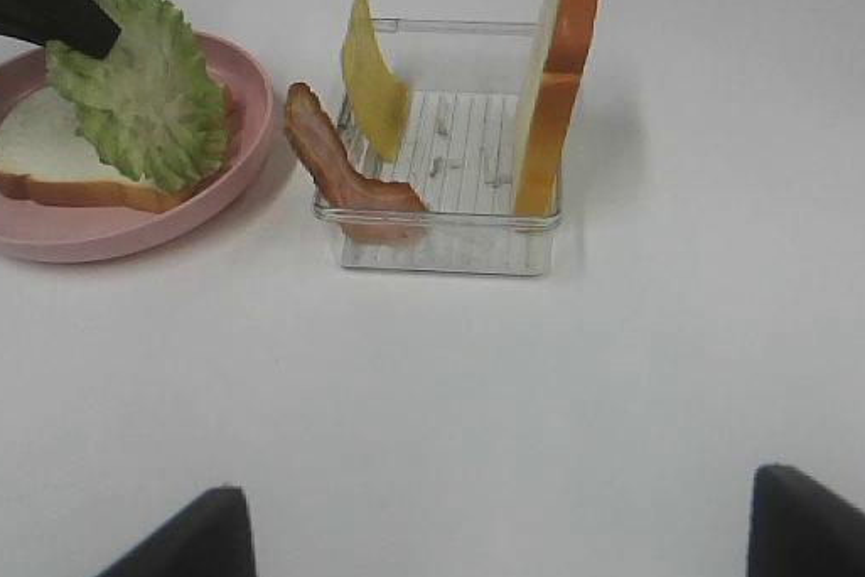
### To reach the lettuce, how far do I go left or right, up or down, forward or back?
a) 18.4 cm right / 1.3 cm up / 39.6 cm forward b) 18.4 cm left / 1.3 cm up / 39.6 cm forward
b) 18.4 cm left / 1.3 cm up / 39.6 cm forward

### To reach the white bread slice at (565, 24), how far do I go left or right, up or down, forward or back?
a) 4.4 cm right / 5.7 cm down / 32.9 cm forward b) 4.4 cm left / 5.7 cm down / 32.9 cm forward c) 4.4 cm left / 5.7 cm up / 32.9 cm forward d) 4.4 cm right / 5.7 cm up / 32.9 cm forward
d) 4.4 cm right / 5.7 cm up / 32.9 cm forward

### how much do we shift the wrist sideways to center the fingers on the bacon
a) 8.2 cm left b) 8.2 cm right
a) 8.2 cm left

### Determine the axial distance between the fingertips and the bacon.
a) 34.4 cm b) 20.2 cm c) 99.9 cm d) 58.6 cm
a) 34.4 cm

